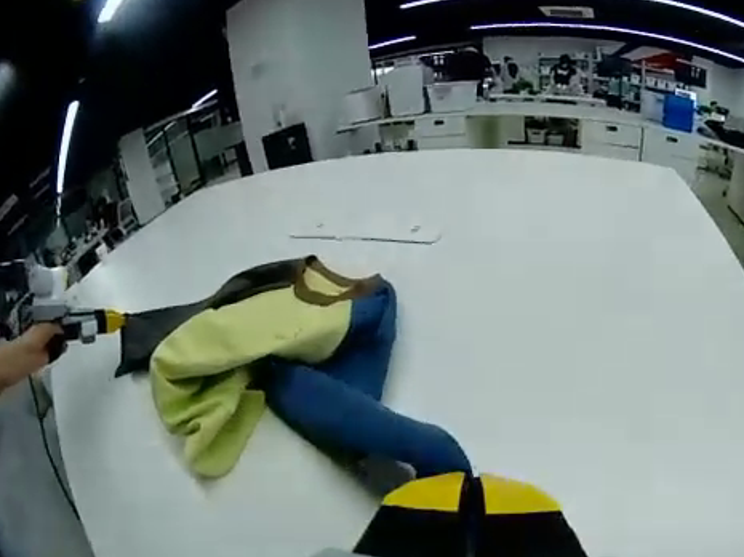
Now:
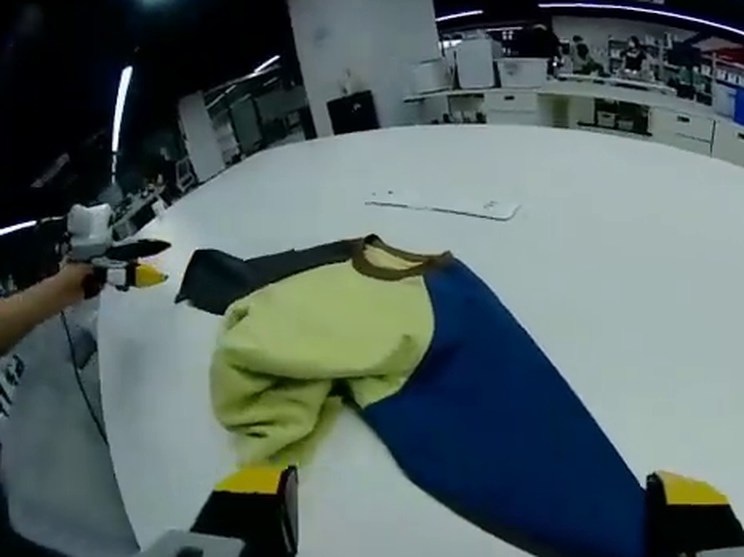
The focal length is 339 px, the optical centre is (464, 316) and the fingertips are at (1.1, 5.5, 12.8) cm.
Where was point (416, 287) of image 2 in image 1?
[346, 310]
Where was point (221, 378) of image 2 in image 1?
[167, 395]
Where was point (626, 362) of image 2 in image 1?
[555, 364]
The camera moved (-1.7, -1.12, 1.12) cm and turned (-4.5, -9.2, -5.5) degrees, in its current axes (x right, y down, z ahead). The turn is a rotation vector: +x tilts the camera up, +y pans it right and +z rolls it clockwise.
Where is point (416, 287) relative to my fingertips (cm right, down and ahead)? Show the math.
In image 1: (346, 310)
Lens distortion: too large to triangulate
Depth by eye ≈ 33.4 cm
Right of the camera = (x − centre x) × depth ÷ focal length = (416 − 464) × 33.4 ÷ 339 = -4.7 cm
Down from the camera = (y − centre y) × depth ÷ focal length = (287 − 316) × 33.4 ÷ 339 = -2.9 cm
From the fingertips = (right, down, depth) − fingertips = (-4.7, -2.9, 33.4) − (1.1, 5.5, 12.8) = (-5.8, -8.4, 20.6) cm
Between the fingers? no
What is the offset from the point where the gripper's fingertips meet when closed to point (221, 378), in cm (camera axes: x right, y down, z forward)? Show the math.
In image 1: (167, 395)
Lens distortion: too large to triangulate
Depth by eye ≈ 19.5 cm
Right of the camera ≈ -17.6 cm
Down from the camera ≈ 4.5 cm
From the fingertips = (right, down, depth) − fingertips = (-17.6, 4.5, 19.5) − (1.1, 5.5, 12.8) = (-18.7, -1.0, 6.7) cm
Between the fingers? no
